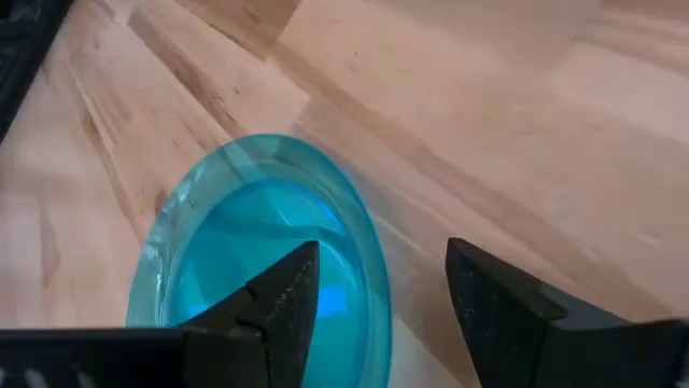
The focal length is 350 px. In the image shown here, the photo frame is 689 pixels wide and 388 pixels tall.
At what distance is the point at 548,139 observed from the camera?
112 millimetres

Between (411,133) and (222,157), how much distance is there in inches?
4.77

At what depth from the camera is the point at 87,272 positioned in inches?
11.05

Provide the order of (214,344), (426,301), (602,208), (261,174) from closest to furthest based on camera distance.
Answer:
(214,344), (602,208), (426,301), (261,174)

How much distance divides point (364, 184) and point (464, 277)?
67mm

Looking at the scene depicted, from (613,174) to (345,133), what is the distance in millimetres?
102

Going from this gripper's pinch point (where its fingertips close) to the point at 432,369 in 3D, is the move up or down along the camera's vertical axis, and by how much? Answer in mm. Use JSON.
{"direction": "down", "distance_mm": 39}

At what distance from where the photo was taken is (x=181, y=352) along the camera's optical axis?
0.035 m

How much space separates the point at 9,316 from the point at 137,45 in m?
0.306

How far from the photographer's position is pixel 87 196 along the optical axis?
319 millimetres

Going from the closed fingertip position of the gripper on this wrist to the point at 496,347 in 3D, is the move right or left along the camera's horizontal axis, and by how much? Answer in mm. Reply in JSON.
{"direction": "right", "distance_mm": 21}

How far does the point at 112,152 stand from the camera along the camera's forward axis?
12.27 inches

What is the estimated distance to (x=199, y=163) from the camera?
0.222 metres

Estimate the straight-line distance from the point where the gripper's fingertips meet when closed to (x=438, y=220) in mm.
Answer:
28

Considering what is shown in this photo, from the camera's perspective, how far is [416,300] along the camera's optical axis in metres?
0.123

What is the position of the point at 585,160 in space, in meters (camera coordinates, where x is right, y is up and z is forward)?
(0.070, 0.010, 0.105)

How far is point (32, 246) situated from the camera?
37.2 cm

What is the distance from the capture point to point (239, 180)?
0.627 feet

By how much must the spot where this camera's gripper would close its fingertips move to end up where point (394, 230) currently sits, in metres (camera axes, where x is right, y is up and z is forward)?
(0.006, 0.004, 0.026)

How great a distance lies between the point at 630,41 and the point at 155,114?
300 mm

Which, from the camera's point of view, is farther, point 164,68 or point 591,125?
point 164,68

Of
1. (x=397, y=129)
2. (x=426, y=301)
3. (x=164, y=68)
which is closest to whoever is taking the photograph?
(x=426, y=301)

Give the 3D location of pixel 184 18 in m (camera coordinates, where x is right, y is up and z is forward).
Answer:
(-0.142, 0.148, 0.295)

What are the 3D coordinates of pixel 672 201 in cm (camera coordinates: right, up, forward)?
(8.4, -0.2, 9.1)

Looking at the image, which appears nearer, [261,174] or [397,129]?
[397,129]

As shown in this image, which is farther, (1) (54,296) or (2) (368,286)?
(1) (54,296)

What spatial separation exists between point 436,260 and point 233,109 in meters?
0.160
